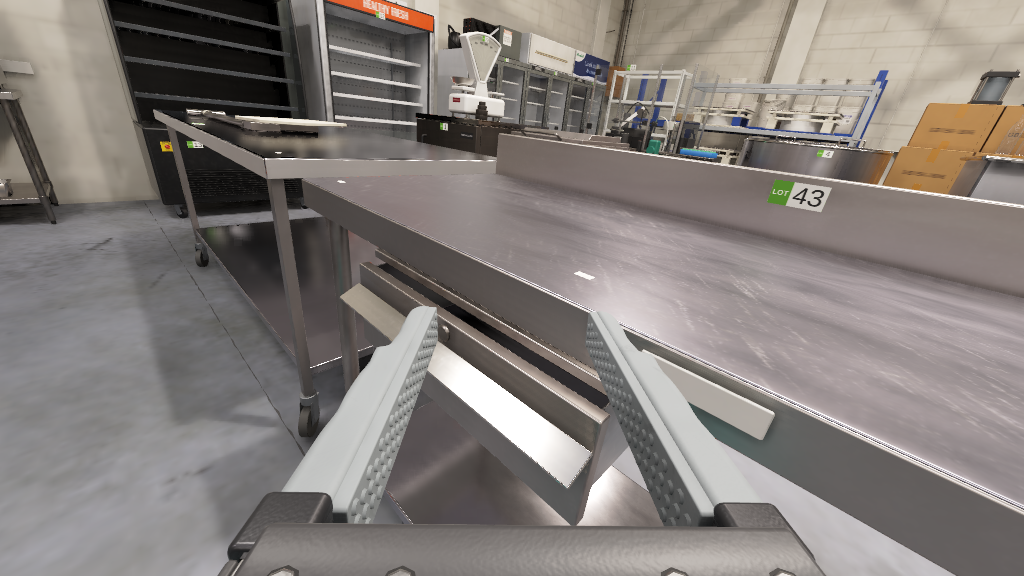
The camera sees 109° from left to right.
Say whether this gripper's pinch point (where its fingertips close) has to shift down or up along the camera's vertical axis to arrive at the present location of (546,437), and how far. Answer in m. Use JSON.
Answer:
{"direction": "down", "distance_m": 0.128}

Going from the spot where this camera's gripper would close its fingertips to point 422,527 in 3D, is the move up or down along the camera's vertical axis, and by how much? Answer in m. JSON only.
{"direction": "down", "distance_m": 0.019}

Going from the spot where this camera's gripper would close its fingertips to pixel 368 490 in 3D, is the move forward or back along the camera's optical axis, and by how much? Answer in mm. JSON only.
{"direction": "back", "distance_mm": 87}

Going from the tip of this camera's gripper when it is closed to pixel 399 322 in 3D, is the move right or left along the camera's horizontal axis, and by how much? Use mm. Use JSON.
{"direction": "left", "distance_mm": 159}

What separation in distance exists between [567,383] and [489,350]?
0.21 m

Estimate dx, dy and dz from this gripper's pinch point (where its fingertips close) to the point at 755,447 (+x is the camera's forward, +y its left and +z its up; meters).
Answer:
(0.105, -0.179, -0.100)

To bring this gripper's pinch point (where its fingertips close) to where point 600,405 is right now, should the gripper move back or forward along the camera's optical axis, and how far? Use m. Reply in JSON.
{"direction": "forward", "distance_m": 0.368}

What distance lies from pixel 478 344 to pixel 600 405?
8.86 inches

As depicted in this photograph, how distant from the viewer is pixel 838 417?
0.787ft

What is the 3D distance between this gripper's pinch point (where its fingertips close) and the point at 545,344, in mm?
238

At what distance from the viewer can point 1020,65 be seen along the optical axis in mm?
4672

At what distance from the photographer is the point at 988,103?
303.6 cm

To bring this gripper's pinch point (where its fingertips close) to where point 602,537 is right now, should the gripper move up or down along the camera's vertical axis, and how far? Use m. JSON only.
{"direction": "down", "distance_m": 0.020}

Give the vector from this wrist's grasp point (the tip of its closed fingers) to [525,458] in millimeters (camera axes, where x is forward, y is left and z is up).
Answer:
(246, -15, -173)

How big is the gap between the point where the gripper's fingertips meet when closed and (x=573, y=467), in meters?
0.23

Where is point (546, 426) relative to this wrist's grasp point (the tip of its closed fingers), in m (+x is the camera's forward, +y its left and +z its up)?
(0.199, -0.034, -0.120)

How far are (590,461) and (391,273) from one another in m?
0.45

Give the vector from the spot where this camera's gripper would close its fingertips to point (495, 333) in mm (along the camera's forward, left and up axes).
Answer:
(520, 31, -67)

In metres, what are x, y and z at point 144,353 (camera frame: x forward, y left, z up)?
(1.579, 1.569, -0.280)

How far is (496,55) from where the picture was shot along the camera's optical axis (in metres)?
3.15
